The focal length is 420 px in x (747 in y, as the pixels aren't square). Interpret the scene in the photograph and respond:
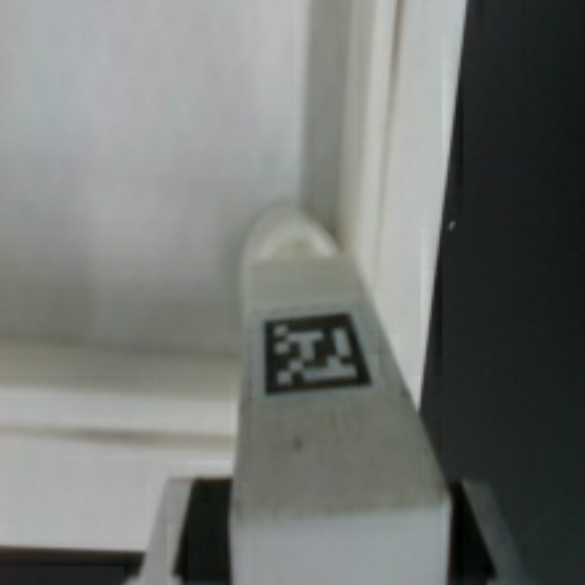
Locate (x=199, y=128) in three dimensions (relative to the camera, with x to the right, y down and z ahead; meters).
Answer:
(-0.032, -0.032, 0.146)

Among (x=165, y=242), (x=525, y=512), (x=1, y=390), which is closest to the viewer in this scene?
(x=1, y=390)

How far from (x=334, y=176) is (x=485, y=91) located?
65 mm

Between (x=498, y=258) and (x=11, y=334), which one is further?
(x=498, y=258)

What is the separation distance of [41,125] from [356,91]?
0.10 m

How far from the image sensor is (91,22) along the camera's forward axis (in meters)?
0.14

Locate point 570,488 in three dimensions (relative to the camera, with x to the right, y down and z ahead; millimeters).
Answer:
(135, 54, 202)

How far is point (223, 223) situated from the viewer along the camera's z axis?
151 millimetres

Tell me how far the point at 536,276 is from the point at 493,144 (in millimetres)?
41

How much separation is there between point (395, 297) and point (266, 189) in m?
0.05

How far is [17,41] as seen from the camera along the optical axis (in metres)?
0.13

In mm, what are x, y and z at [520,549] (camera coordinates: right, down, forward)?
(109, 69, 200)

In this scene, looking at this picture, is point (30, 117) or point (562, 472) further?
point (562, 472)

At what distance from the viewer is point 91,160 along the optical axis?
0.463 feet

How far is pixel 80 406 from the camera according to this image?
0.415 ft

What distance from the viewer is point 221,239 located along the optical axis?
0.15 m

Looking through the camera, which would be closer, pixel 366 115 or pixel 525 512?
pixel 366 115

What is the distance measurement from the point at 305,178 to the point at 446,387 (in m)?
0.08

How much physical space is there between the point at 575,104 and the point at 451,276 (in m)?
0.07

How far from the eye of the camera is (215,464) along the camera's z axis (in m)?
0.14

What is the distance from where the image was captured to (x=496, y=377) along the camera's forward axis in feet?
0.60

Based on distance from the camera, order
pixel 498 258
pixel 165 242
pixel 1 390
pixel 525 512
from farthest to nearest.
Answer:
pixel 525 512 > pixel 498 258 > pixel 165 242 > pixel 1 390

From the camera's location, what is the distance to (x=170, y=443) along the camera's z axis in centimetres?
13.2
